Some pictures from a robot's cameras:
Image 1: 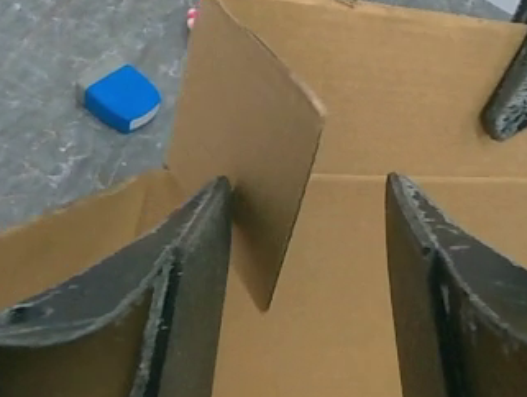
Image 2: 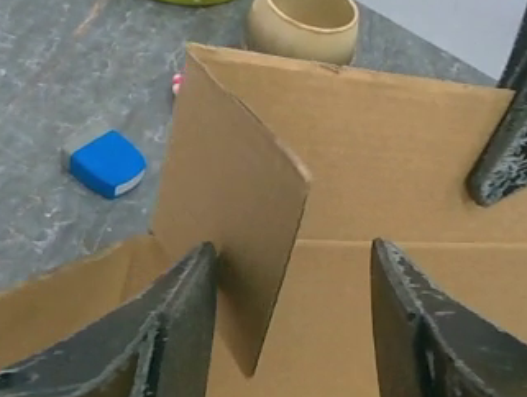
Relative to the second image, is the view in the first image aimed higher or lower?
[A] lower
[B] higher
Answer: [A] lower
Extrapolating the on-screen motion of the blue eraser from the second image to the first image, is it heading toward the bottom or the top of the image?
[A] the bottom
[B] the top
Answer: [B] the top
